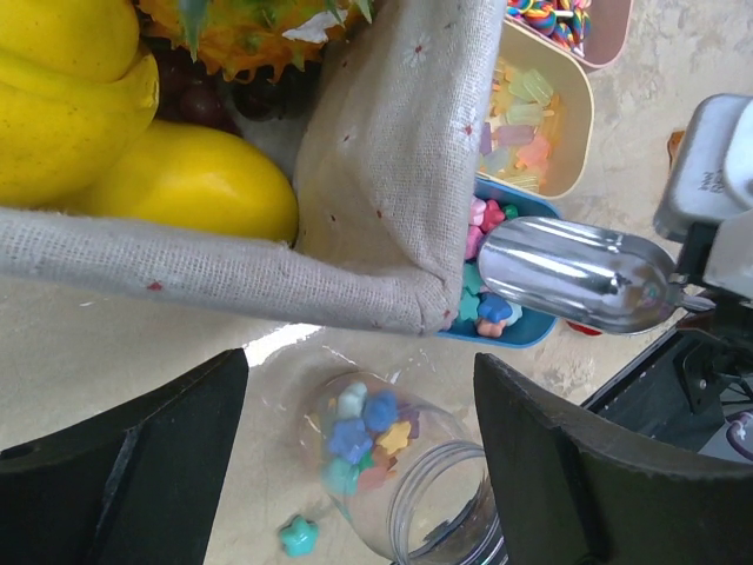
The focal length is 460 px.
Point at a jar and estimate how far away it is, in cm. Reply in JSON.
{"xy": [393, 458], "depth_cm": 20.1}
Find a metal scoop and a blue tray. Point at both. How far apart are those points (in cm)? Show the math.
Metal scoop: at (602, 279), depth ≈ 25.8 cm
Blue tray: at (534, 326), depth ≈ 32.8 cm
Offset in the image plane ≈ 3.6 cm
Depth offset = 32.8 - 25.8 = 7.0 cm
Distance = √(offset in the image plane² + depth offset²) = √(3.6² + 7.0²) = 7.9 cm
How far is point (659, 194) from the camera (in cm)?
43.4
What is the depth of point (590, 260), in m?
0.261
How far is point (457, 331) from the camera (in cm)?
31.4
